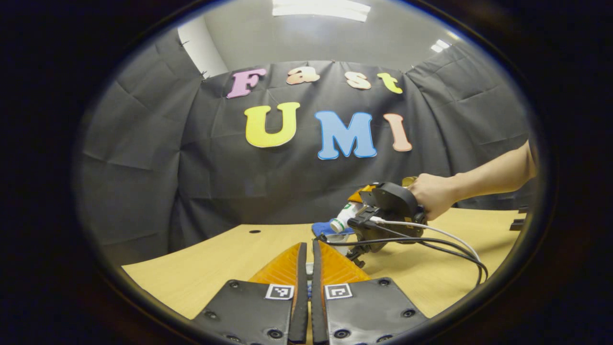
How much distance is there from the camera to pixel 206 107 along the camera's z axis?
863 millimetres

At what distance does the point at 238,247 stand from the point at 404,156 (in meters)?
1.066

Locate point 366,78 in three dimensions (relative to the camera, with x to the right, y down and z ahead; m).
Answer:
(0.490, -0.919, 0.938)

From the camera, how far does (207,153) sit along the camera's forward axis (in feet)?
2.619

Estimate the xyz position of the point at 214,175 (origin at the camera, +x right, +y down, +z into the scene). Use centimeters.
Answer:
(-54.5, -1.0, 78.5)

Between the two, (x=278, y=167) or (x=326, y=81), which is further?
(x=326, y=81)

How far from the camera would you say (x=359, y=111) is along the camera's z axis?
88.1cm

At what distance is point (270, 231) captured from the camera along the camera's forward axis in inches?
26.62

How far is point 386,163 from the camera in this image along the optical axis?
843 millimetres

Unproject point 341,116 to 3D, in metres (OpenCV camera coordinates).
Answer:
(0.217, -0.429, 0.871)

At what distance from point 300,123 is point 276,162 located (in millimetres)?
297

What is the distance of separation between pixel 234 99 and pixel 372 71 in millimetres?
1201

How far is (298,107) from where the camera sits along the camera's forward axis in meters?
0.874

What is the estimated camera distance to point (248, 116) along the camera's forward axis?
0.851 metres

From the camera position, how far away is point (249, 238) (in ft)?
1.827

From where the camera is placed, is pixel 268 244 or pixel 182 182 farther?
pixel 182 182

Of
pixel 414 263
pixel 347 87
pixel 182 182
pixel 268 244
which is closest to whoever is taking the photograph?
pixel 414 263

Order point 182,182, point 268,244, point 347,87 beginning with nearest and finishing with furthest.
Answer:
point 268,244, point 182,182, point 347,87

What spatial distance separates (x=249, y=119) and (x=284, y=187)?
53.1 cm

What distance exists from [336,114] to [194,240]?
1312mm

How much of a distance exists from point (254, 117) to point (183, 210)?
838 millimetres

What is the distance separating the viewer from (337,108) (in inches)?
34.65
